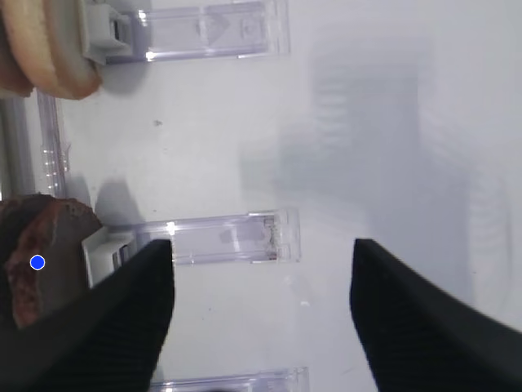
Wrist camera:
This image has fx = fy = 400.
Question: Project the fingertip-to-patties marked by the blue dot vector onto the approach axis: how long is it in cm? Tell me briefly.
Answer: Close to 7.6 centimetres.

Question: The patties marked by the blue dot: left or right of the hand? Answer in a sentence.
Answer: The answer is left.

